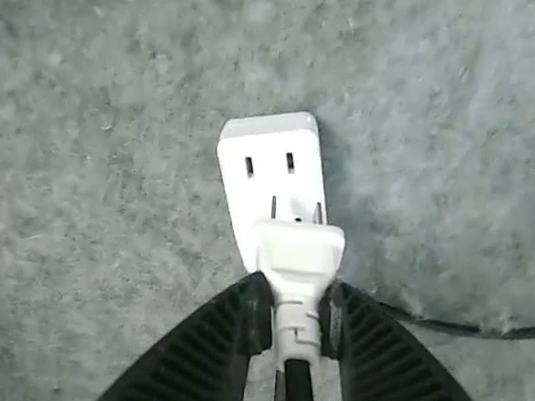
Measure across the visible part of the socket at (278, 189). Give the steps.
Actual size ≈ 3.0 cm
Endpoints: (226, 197), (323, 183)
Apparent size = sqrt((323 - 226)^2 + (197 - 183)^2) = 98 px
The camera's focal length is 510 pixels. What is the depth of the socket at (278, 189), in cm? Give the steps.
Distance = focal length * actual size / apparent size = 510 * 3.0 / 98 = 15.6 cm
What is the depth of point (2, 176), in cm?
16.8
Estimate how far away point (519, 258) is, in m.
0.192
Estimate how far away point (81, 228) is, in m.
0.177
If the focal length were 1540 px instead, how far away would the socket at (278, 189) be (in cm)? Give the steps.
Distance = focal length * actual size / apparent size = 1540 * 3.0 / 98 = 47.1 cm
